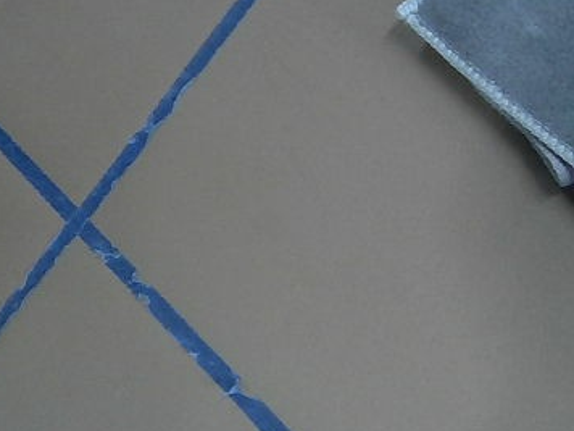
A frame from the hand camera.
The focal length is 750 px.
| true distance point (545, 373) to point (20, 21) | 0.350 m |
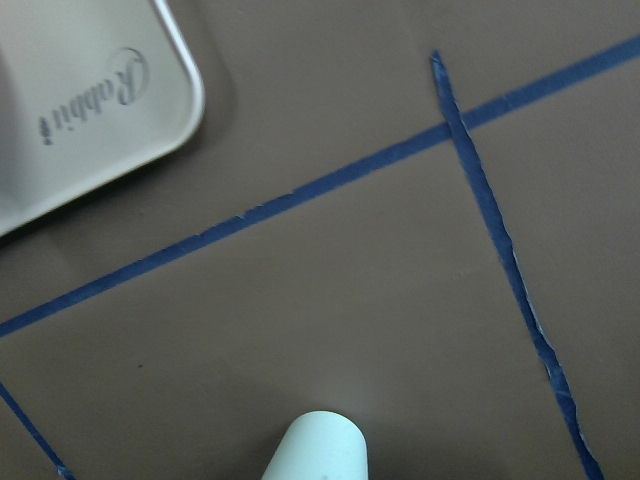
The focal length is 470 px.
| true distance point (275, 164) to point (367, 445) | 0.207 m |
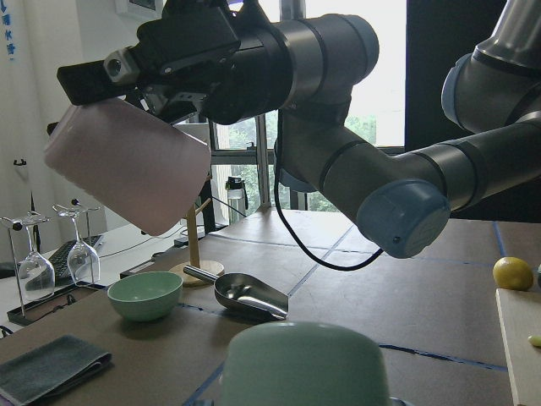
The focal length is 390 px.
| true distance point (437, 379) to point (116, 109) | 0.499 m |
